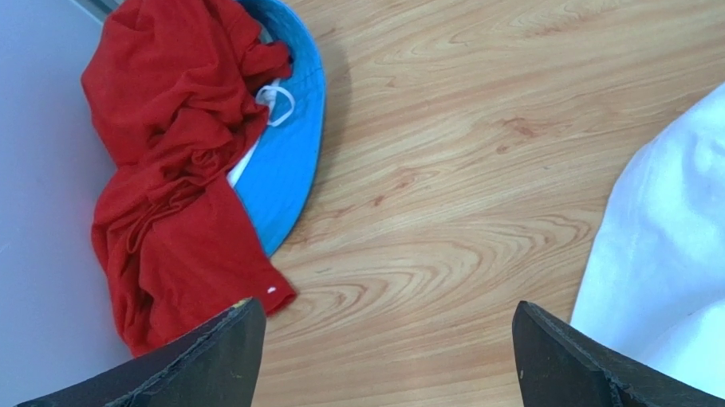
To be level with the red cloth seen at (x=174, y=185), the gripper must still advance 197 mm.
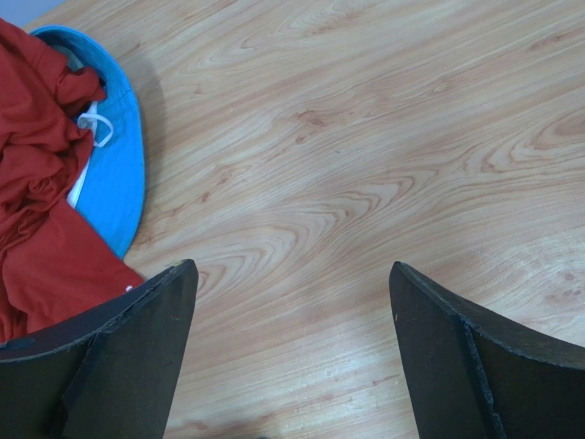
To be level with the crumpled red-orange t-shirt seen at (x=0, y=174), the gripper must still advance 144 mm.
